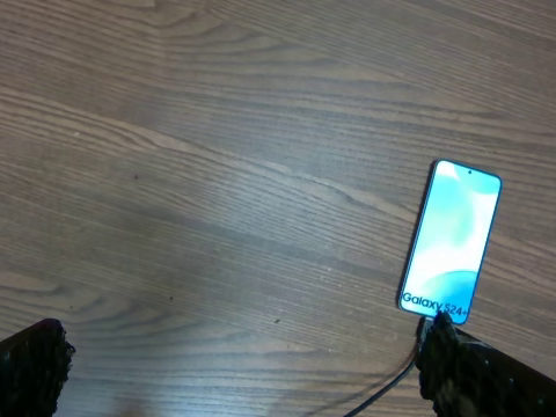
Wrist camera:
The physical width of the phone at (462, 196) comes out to 7.5 cm.
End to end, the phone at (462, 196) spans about 15.6 cm.
